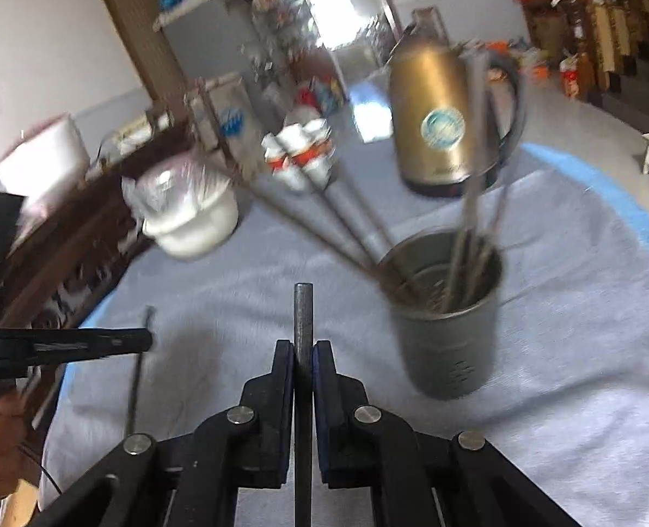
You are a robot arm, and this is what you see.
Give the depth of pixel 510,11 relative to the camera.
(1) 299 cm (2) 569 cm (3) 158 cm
(1) 299 cm
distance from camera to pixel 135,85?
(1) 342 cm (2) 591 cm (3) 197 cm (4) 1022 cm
(3) 197 cm
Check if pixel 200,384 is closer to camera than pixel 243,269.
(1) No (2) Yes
(2) Yes
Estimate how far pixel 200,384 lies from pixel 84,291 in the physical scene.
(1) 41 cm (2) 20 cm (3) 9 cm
(1) 41 cm
